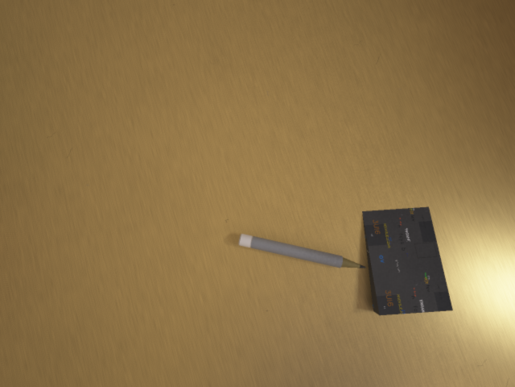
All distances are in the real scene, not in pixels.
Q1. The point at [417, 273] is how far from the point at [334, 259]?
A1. 6.9 centimeters.

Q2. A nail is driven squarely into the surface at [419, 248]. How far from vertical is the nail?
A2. 9 degrees.

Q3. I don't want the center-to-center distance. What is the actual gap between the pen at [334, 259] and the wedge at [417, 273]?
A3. 0.4 centimeters.

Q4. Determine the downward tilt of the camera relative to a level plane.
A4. 82 degrees.

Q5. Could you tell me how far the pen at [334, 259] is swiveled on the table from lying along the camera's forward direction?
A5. 74 degrees.

